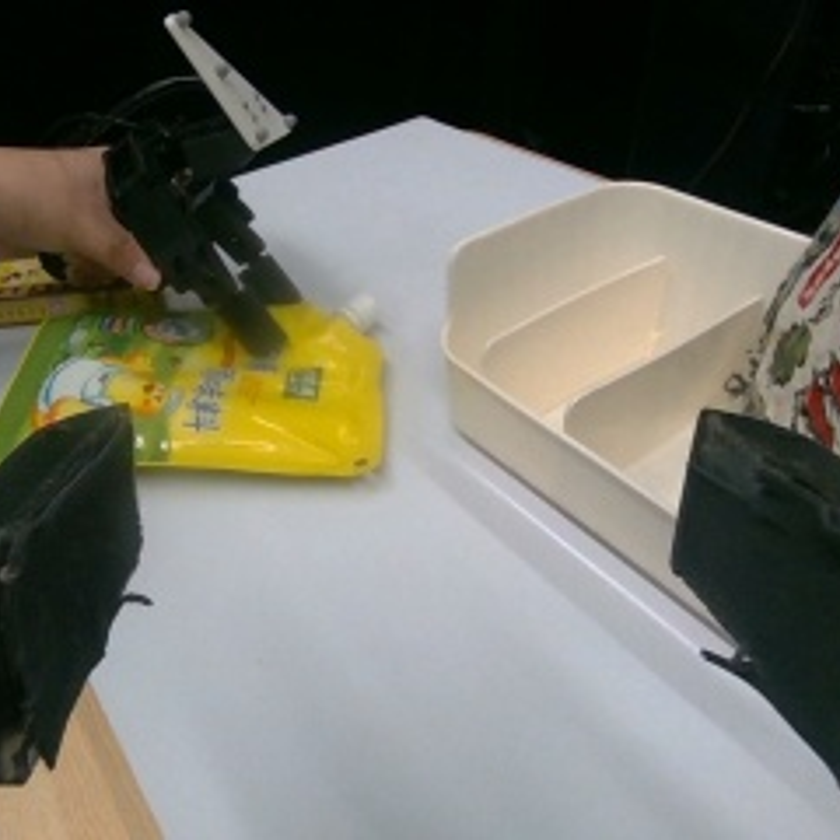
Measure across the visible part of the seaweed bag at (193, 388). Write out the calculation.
Real size: about 19.8 cm
Edges: (12, 388), (379, 388)
Size in the image = 379 - 12 = 367 px
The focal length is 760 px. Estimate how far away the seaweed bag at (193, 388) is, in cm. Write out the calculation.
Depth = focal length * real size / size in the image = 760 * 19.8 / 367 = 41.0 cm
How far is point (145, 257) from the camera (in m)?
0.409
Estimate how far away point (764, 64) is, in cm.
136.0
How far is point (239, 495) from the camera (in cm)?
36.7
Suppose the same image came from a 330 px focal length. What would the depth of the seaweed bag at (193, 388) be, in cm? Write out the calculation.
Depth = focal length * real size / size in the image = 330 * 19.8 / 367 = 17.8 cm
